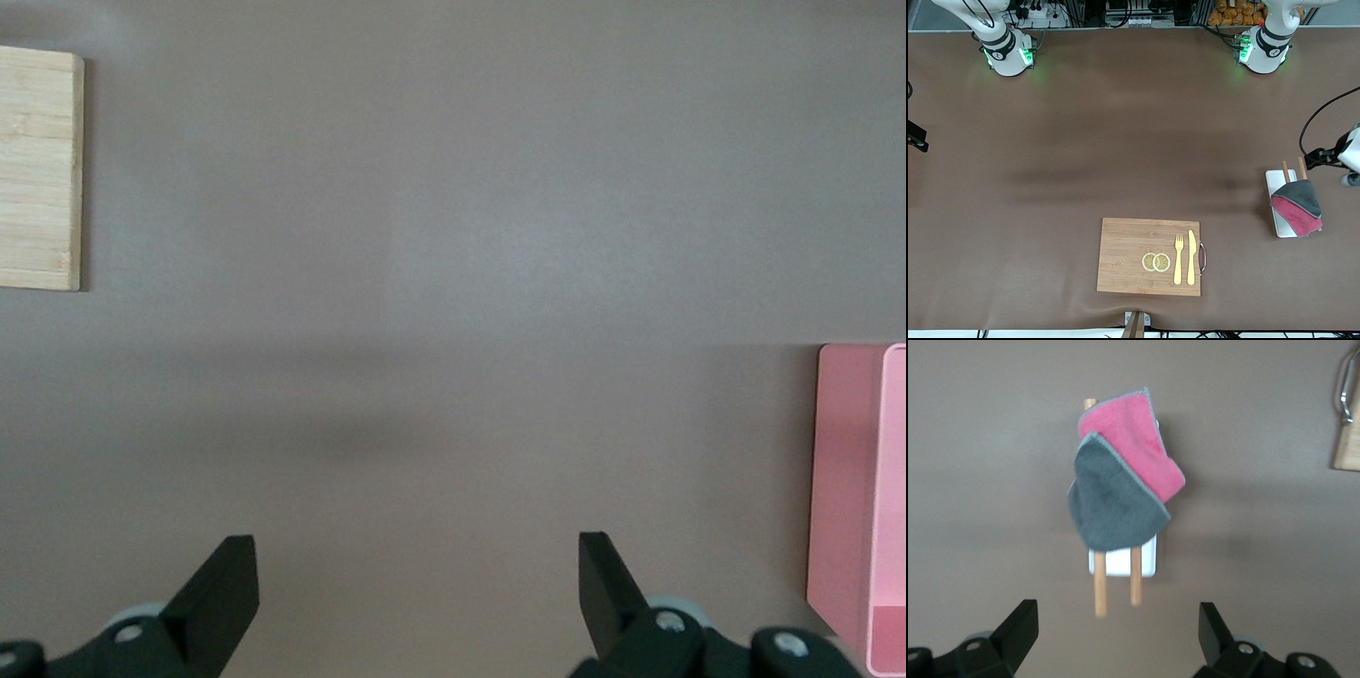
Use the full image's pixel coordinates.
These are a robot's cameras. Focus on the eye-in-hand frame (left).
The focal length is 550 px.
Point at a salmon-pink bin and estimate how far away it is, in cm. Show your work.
Position in the image: (848, 496)
Edges: (856, 345), (856, 650)
Span in the image = 650 - 345 = 305 px
Actual span ≈ 29.9 cm
Depth = focal length * actual span / span in the image = 550 * 29.9 / 305 = 53.9 cm
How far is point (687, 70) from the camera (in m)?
0.566
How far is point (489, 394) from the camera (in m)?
0.590
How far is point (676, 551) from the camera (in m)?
0.605
